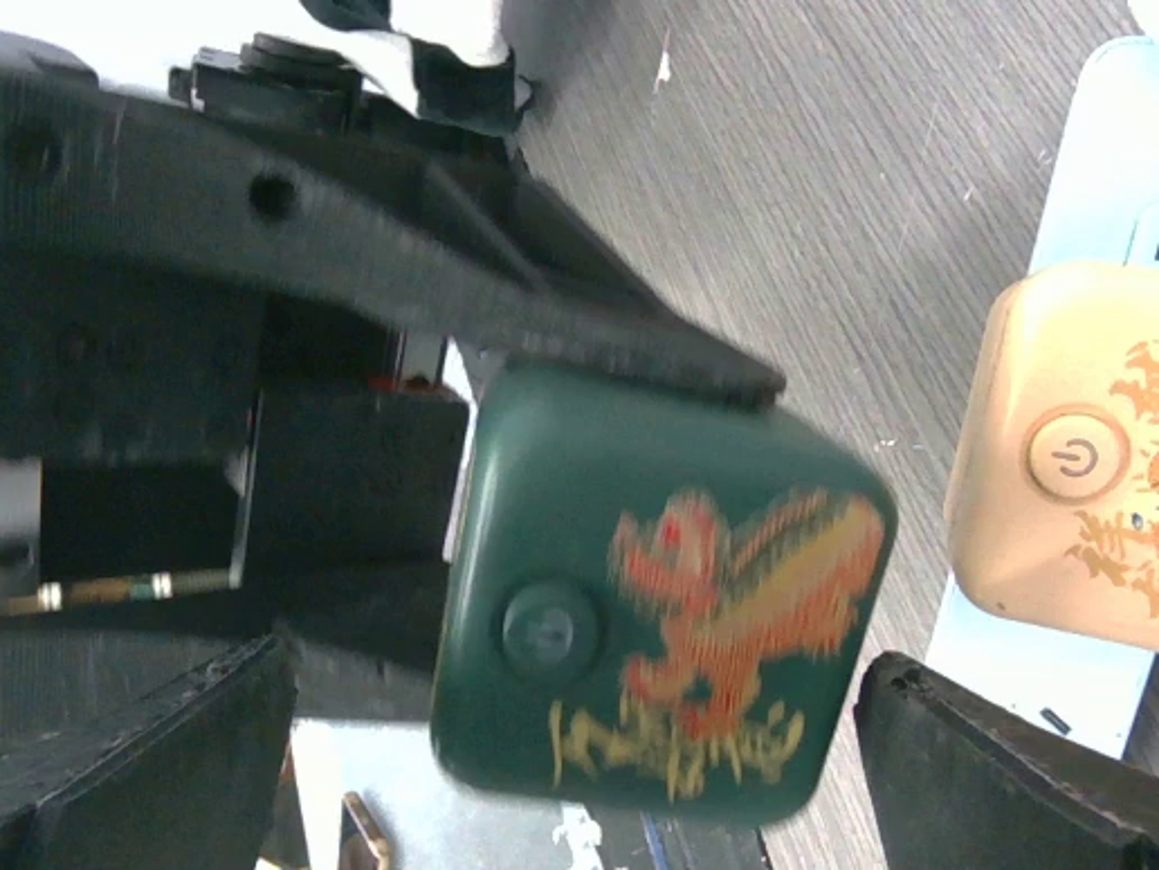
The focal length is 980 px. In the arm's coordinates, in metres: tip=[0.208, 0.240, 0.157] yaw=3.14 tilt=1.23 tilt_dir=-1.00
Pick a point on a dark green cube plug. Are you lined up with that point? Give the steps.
Dark green cube plug: pixel (677, 529)
Where the gripper would land if it went straight down: (1035, 643)
Offset right in the picture ≈ 0.032 m (measured parallel to the ground, though from here the point appears left of the landing spot)
Offset up in the picture ≈ 0.019 m
Picture right, in the arm's axes = (cos(yaw), sin(yaw)) = (cos(3.14), sin(3.14)) = (-1.000, 0.002)
Picture up, in the arm's axes = (-sin(yaw), cos(yaw)) = (-0.002, -1.000)
Move = offset right × picture right + offset up × picture up = 0.032 × (-1.000, 0.002) + 0.019 × (-0.002, -1.000) = (-0.032, -0.019) m
New position = tip + move = (0.208, 0.240) + (-0.032, -0.019) = (0.176, 0.221) m
Length of the move = √((-0.032)² + (-0.019)²) = 0.037 m
Lined up (within 0.02 m)? 0.037 ≥ 0.02, so no
